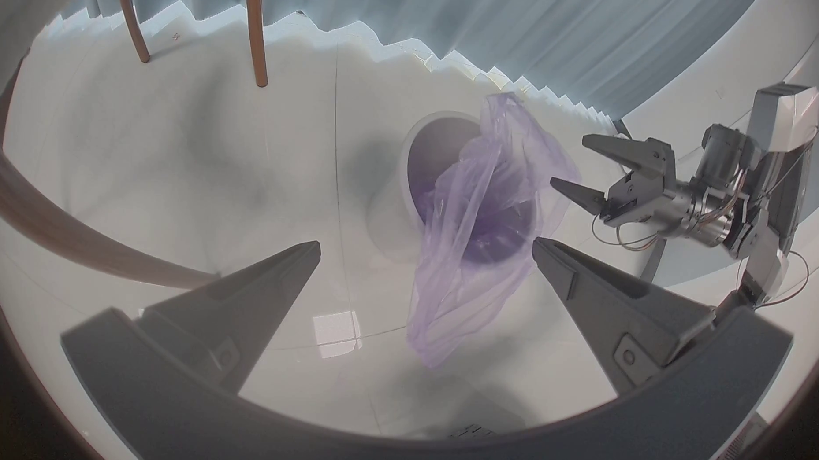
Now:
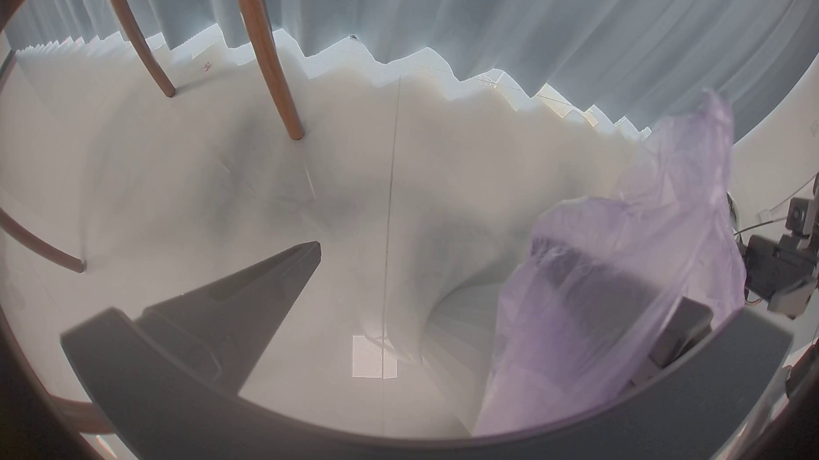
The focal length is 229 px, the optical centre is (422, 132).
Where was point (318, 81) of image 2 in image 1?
[274, 46]
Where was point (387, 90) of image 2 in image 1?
[328, 52]
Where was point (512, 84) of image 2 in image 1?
[426, 50]
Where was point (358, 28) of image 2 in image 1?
[304, 5]
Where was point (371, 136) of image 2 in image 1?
[318, 84]
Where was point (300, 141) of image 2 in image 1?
[265, 88]
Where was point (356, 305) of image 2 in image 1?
[316, 197]
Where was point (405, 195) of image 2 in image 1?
[346, 122]
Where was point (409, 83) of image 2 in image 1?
[345, 48]
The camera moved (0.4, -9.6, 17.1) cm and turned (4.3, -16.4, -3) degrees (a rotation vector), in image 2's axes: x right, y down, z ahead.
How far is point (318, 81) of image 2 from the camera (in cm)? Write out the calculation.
Match in image 1: (274, 46)
Lens distortion: too large to triangulate
Depth by eye ≈ 46.0 cm
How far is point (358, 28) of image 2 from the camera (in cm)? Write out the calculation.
Match in image 1: (304, 5)
Lens distortion: too large to triangulate
Depth by eye ≈ 49.4 cm
